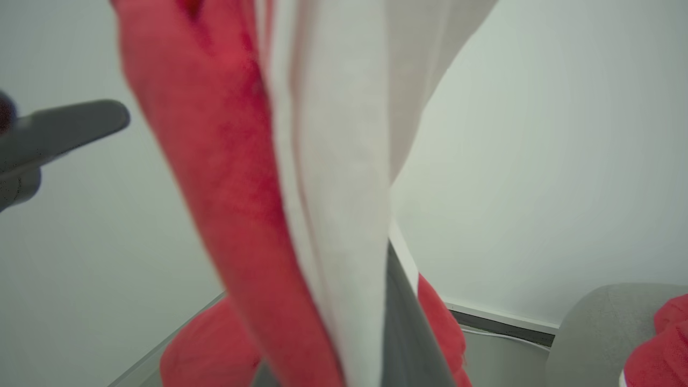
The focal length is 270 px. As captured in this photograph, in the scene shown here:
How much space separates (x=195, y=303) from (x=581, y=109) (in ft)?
2.817

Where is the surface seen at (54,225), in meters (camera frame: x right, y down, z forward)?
(-0.450, 0.052, 0.390)

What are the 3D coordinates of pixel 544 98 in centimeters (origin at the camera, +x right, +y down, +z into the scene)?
(33.1, -15.5, 43.3)

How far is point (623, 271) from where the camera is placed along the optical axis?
1.495 feet

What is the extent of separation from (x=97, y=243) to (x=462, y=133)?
70.4 cm

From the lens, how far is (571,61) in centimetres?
39.9

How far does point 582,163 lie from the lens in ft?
1.433

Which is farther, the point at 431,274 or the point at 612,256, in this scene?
the point at 431,274

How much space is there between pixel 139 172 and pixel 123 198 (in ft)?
0.185

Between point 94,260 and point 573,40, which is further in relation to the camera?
point 94,260

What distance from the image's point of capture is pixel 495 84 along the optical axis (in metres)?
0.461

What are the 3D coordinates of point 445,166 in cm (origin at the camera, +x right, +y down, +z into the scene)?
(21.0, -5.3, 55.4)

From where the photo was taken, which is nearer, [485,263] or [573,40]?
[573,40]

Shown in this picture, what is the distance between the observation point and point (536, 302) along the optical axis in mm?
554

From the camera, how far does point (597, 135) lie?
1.358ft

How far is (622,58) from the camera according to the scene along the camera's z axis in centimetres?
36.8

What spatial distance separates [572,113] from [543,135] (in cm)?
5.2

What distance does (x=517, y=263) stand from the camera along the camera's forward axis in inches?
21.56

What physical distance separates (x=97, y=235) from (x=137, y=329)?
216mm

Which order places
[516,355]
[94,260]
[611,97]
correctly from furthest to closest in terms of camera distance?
[516,355] → [94,260] → [611,97]

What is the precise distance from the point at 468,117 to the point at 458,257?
0.310m

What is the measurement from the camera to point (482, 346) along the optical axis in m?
0.593

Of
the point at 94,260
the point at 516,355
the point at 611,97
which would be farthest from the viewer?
the point at 516,355
